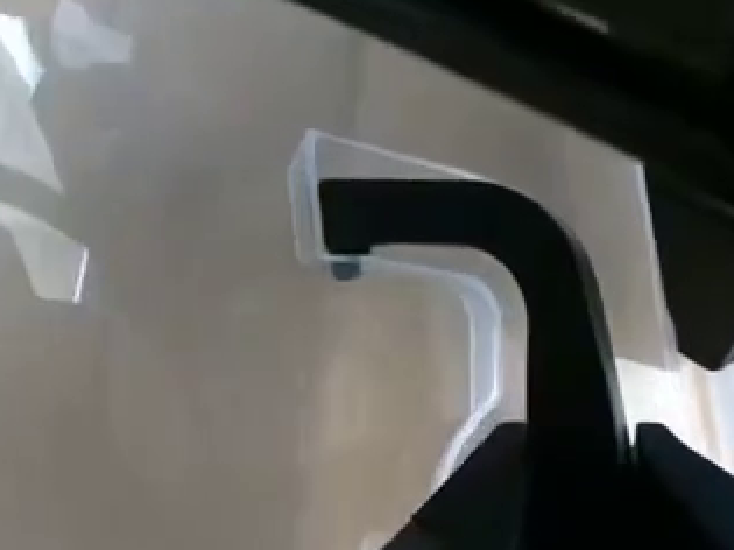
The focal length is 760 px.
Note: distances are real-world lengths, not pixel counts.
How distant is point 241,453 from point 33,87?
0.06 metres

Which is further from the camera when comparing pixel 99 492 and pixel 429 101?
pixel 429 101

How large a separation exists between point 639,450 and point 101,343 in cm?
7.3

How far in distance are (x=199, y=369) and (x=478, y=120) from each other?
7.0cm

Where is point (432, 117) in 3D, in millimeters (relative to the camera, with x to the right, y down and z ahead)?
(13, -29, 141)

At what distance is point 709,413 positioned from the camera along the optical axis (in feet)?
0.51

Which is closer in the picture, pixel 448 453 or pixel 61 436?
pixel 61 436

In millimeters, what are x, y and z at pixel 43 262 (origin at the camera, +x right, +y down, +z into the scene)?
(-42, -1, 110)

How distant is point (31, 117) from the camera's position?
0.11m

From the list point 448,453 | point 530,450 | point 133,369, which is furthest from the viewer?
point 448,453

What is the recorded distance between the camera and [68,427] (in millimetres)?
107

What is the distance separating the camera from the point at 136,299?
4.45 inches

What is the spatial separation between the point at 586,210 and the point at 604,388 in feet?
0.24

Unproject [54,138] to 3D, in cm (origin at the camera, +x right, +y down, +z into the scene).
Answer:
(-4.2, -1.8, 11.4)

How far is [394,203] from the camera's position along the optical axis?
0.11 metres

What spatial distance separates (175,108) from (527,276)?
0.198ft

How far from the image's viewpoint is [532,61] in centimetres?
5.4

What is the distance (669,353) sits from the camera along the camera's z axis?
0.15 m

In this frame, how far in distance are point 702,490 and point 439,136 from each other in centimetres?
8.4

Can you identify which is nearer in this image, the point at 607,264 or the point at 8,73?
the point at 8,73

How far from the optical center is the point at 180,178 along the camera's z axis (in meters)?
0.12

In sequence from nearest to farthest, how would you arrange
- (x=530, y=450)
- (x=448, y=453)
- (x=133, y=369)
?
(x=530, y=450), (x=133, y=369), (x=448, y=453)

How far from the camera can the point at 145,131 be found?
11.9 centimetres
